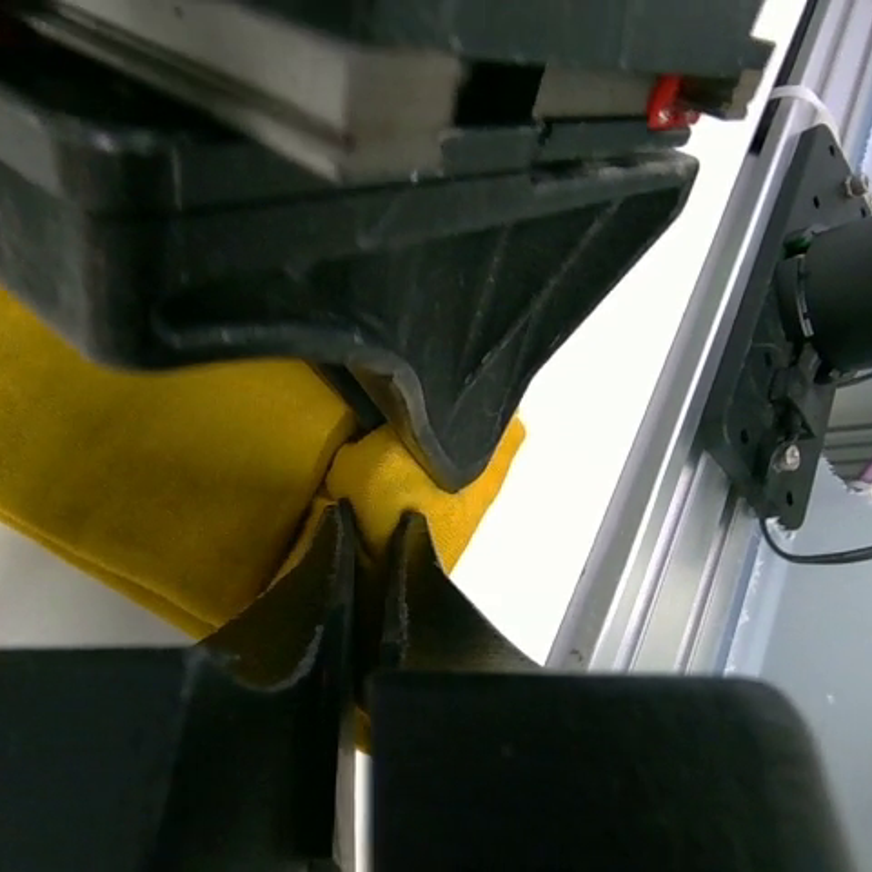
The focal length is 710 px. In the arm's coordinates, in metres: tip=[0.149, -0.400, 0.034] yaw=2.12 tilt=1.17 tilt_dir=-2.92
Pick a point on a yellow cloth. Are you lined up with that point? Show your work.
Yellow cloth: pixel (178, 482)
Spot straight below the gripper: (324, 529)
Gap right in the image ≈ -0.038 m
Gap up in the image ≈ 0.007 m
Image right, in the arm's axes = (cos(yaw), sin(yaw)) = (cos(2.12), sin(2.12)) = (-0.522, 0.853)
Image up, in the arm's axes = (-sin(yaw), cos(yaw)) = (-0.853, -0.522)
Move = gap right × image right + gap up × image up = -0.038 × (-0.522, 0.853) + 0.007 × (-0.853, -0.522) = (0.014, -0.036) m
Target = tip + move = (0.149, -0.400) + (0.014, -0.036) = (0.163, -0.436) m
Distance to move = √(0.014² + (-0.036)²) = 0.039 m
Lined up (within 0.02 m)? 0.039 ≥ 0.02, so no
